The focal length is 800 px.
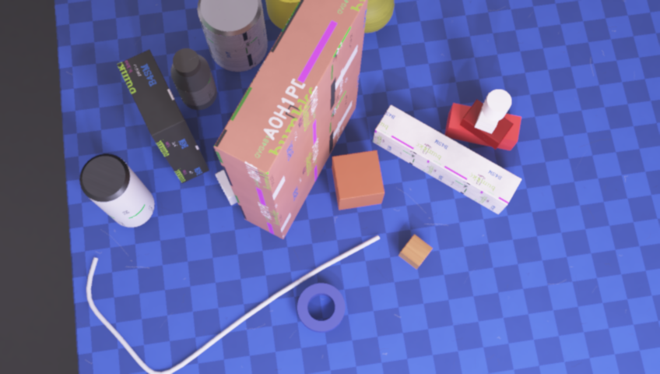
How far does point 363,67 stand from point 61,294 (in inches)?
33.74

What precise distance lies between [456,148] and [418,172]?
0.065 metres

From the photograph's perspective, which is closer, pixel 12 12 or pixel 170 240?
pixel 170 240

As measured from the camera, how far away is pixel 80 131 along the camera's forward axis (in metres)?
0.987

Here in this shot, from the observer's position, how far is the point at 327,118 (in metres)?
0.830

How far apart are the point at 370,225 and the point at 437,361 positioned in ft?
0.582

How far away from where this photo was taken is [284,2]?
3.124ft

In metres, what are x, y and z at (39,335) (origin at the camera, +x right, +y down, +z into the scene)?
(-0.558, 0.284, 1.526)

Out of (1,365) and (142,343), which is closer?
(142,343)

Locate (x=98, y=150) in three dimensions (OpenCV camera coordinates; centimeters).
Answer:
(-28.5, -4.5, 98.0)

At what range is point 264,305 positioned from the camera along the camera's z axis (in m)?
0.929

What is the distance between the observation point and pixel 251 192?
783 mm

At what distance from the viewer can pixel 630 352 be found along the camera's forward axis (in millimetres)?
923

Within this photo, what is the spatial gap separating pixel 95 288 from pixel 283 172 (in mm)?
330

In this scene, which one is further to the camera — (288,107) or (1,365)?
(1,365)

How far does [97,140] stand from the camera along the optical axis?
98.4 cm

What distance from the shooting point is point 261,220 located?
2.972 ft
